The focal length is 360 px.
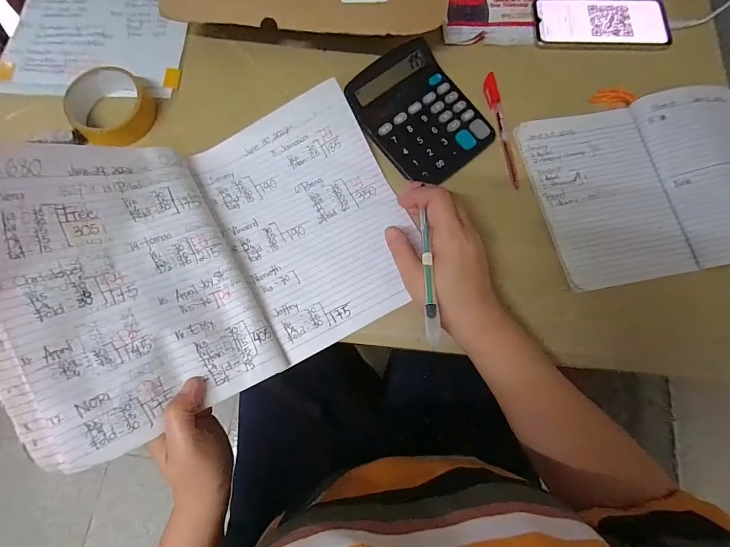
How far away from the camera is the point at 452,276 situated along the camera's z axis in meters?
0.299

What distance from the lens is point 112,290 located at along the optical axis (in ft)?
0.952

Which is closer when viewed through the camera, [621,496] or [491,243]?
[621,496]

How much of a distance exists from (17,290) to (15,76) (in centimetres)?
34.0

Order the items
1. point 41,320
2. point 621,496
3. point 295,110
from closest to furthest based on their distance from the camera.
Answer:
1. point 41,320
2. point 621,496
3. point 295,110

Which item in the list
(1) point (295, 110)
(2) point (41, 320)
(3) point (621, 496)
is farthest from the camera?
(1) point (295, 110)

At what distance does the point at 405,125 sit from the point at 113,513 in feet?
3.795

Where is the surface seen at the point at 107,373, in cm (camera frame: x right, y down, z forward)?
(-20.1, 7.8, 27.1)

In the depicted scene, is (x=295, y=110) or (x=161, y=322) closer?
(x=161, y=322)

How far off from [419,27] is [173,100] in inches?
11.61

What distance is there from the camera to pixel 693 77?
445 mm

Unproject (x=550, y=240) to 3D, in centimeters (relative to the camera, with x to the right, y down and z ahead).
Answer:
(19.2, -3.4, 37.8)

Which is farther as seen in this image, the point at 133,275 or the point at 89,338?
the point at 133,275

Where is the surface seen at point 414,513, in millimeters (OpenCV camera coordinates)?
(38, 185, 276)

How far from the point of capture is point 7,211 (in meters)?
0.239

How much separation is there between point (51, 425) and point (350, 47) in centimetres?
44.4

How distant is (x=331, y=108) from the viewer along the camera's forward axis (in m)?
0.372

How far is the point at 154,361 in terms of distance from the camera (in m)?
0.287

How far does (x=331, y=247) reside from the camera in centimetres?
37.4

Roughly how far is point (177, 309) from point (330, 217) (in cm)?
17.3

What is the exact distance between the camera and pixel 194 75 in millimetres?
423

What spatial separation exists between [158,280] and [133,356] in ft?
0.221

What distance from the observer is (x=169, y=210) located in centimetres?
32.9
